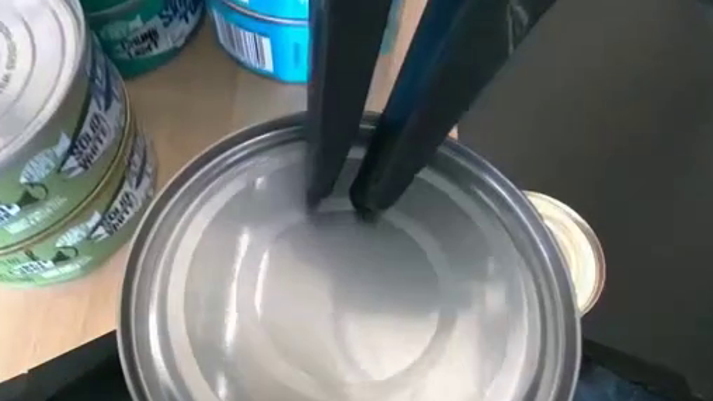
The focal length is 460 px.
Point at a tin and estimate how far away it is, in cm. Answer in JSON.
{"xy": [348, 307], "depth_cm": 9.9}
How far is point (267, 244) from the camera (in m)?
0.10
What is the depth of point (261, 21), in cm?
16.2
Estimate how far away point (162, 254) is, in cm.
9.4
